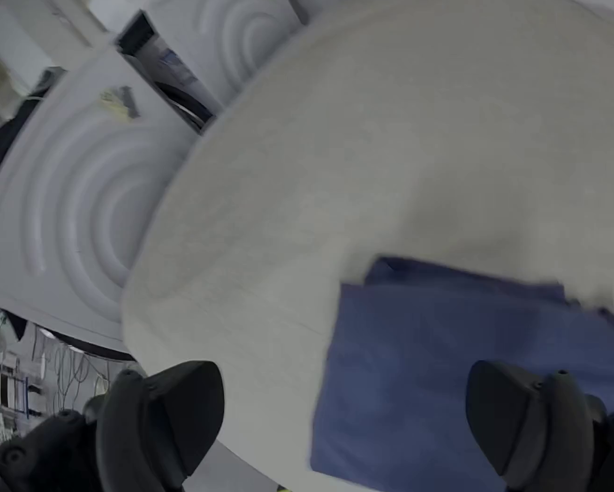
- Kindly provide the distance between the point at (200, 385) and the point at (240, 271). Give it in meters. No need to be exact. Digits only.
= 0.21
- Give the depth of the point at (382, 109) relative to the camera. Give it in meters. No need to be exact. Digits only.
= 0.30
- distance from the point at (487, 178) to the point at (382, 109) in meters? No need to be exact. Digits only.
= 0.17
- Work out how far the point at (200, 385) is from the camera's viewpoint. Give it in meters. No need to be exact. Digits only.
= 0.08
